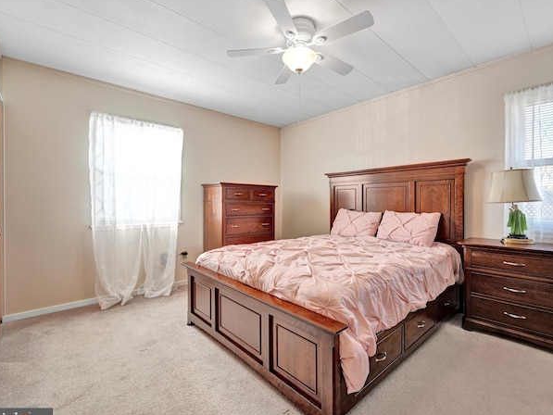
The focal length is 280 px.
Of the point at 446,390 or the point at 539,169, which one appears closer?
the point at 446,390

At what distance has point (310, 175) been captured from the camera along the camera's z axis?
4.87 metres

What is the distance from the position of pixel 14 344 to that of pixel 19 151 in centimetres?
185

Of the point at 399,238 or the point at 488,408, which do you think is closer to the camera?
the point at 488,408

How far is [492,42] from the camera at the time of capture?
2.55 metres

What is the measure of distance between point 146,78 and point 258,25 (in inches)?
65.6

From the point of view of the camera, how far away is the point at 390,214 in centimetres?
345

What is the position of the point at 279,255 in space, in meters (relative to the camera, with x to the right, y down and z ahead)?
(0.02, 0.41, 2.40)

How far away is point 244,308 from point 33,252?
8.25ft

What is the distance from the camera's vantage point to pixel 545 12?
84.5 inches

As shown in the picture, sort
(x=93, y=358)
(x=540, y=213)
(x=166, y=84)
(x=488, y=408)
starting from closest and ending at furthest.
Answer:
(x=488, y=408), (x=93, y=358), (x=540, y=213), (x=166, y=84)

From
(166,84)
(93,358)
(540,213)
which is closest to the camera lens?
(93,358)

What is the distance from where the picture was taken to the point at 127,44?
258 cm

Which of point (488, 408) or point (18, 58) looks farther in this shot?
point (18, 58)

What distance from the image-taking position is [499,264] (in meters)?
2.42

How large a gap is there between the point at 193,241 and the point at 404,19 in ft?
11.8

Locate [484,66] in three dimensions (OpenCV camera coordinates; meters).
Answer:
(2.19, -1.48, 2.97)

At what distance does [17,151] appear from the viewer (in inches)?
113

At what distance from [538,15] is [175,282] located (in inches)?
185

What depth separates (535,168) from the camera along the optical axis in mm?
2645

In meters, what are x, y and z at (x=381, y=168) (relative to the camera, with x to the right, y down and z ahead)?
(1.40, -0.53, 3.78)

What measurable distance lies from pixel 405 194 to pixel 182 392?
3113 millimetres

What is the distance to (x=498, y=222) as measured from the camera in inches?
114
